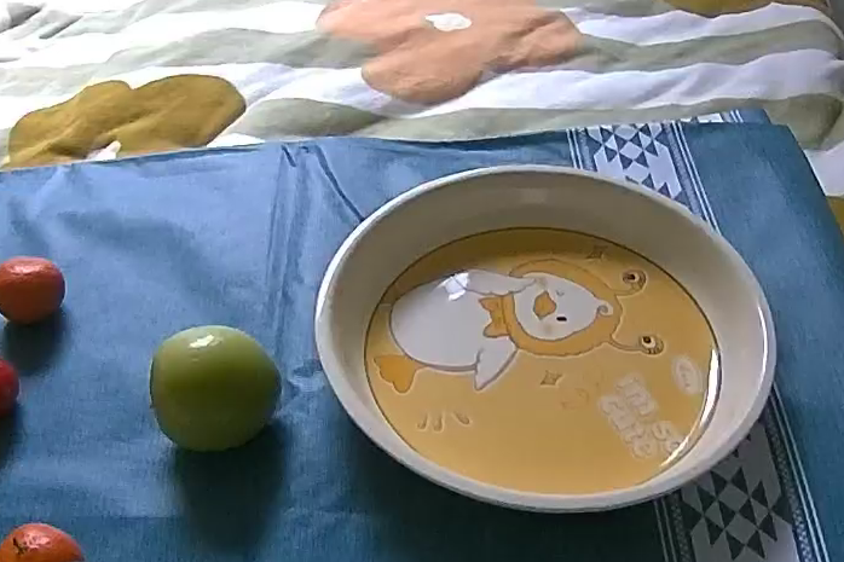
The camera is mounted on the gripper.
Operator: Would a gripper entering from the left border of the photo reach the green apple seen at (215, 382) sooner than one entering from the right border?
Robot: Yes.
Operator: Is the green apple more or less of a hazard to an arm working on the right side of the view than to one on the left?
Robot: Less.
